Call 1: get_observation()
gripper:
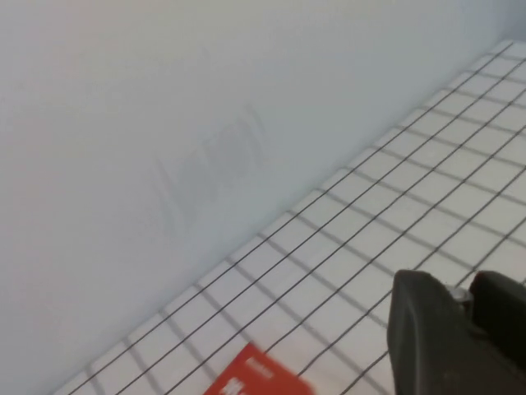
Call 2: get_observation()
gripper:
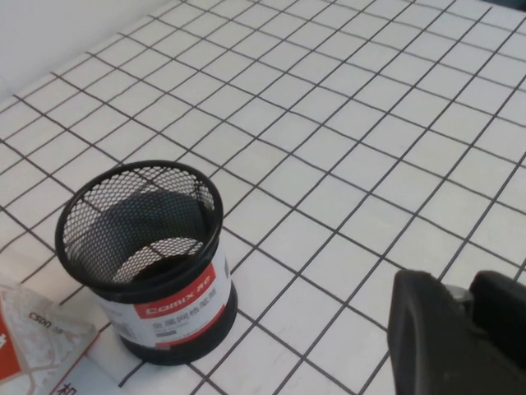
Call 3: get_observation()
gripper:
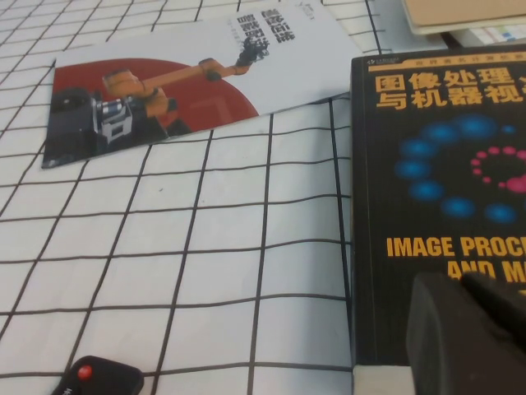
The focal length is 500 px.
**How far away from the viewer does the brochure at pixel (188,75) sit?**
Estimated at 19.3 inches.

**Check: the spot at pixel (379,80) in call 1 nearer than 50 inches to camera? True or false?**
True

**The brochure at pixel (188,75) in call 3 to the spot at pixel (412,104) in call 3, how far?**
Straight line: 9.2 inches.

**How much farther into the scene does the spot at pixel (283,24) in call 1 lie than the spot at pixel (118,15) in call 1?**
About 3.7 inches further away.

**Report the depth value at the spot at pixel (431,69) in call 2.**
About 19.6 inches.

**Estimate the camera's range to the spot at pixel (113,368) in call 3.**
The depth is 10.1 inches.

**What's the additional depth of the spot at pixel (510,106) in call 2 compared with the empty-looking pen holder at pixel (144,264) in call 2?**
5.0 inches more distance.

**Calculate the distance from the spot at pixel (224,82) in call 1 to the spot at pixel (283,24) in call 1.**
I'd say 3.2 inches.

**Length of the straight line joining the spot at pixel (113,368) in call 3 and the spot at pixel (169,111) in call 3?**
I'd say 9.9 inches.

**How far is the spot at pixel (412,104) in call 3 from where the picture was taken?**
Its depth is about 13.6 inches.

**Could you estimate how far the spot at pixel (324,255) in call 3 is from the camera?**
11.7 inches, roughly.

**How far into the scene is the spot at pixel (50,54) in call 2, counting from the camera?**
It's about 21.1 inches away.

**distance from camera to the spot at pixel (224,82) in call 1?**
18.3 inches or so.

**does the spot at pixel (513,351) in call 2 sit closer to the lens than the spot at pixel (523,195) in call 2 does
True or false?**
True

